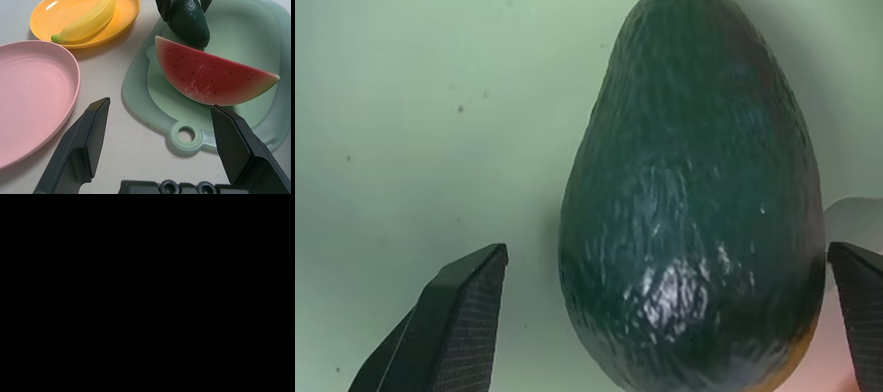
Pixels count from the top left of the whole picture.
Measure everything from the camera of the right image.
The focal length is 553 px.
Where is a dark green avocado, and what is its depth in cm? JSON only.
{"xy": [690, 244], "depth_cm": 10.0}
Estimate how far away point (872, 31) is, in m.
0.151
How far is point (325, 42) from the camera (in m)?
0.141
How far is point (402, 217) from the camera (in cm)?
15.3
